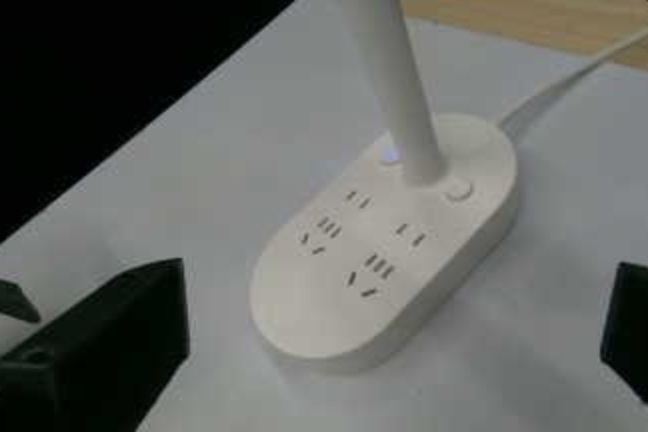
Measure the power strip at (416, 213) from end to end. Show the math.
Actual size ≈ 17.5 cm
Edge pixels: (279, 351), (499, 130)
Size in the image = √((499 - 279)² + (351 - 130)²) = 312 px
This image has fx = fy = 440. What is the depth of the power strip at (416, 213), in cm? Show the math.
Depth = focal length · actual size / size in the image = 440 · 17.5 / 312 = 24.7 cm
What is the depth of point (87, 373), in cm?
6.3
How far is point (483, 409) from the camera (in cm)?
20.2
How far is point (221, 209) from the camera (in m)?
0.350
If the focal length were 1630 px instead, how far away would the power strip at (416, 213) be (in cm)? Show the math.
Depth = focal length · actual size / size in the image = 1630 · 17.5 / 312 = 91.4 cm
